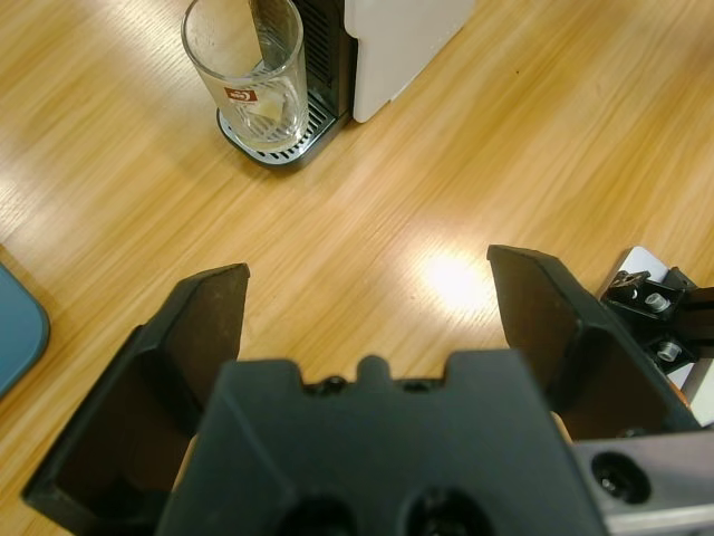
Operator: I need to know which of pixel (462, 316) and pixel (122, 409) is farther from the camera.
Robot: Pixel (462, 316).
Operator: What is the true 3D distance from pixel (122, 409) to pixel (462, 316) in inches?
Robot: 10.6 inches.
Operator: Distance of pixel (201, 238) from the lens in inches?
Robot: 11.2 inches.
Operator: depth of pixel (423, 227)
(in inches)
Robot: 12.1 inches.
